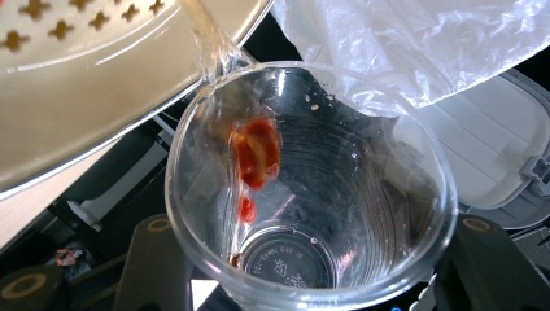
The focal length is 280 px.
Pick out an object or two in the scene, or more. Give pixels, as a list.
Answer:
- thin stream (209,49)

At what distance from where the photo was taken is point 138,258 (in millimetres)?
57
